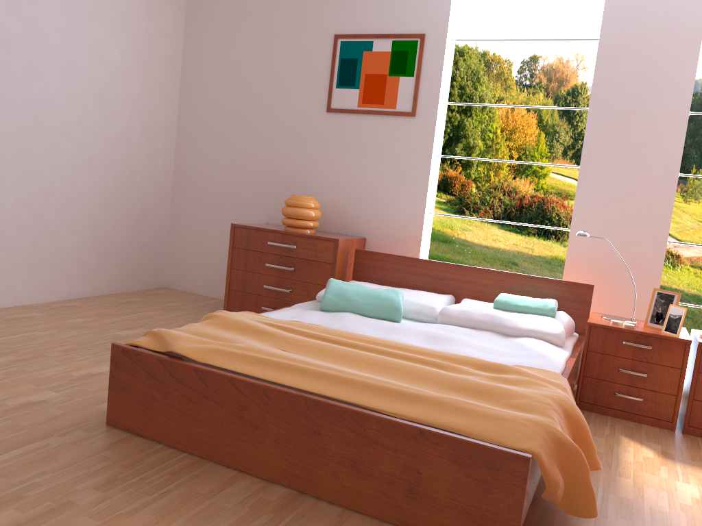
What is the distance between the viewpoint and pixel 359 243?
13.2ft

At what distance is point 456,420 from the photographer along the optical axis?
1679 mm

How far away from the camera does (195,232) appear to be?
4.71m

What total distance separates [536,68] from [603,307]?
2.90m

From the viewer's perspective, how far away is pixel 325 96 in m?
4.17

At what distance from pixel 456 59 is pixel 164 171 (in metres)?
2.93

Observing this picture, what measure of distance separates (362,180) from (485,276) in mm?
1099

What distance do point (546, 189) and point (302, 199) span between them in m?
2.68

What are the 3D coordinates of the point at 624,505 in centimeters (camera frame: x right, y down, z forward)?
(89, 79, 197)

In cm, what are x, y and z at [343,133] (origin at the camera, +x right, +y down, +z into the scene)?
(-5, -88, 413)

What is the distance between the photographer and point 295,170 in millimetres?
4304

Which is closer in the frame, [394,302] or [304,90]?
[394,302]

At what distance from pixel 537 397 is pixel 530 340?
97 centimetres

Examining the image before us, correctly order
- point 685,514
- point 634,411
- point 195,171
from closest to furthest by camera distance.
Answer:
point 685,514 → point 634,411 → point 195,171

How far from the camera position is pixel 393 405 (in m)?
1.75

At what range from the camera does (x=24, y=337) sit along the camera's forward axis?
3.07m

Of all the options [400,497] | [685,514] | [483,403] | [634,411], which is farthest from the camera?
[634,411]

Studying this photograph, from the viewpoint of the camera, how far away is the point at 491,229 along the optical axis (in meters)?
5.78

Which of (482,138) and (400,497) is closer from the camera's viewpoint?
(400,497)

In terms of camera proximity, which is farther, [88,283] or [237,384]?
[88,283]

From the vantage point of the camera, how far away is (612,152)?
343 cm

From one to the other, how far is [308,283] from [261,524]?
229cm

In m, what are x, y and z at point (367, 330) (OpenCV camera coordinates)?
(0.07, 0.30, 2.70)
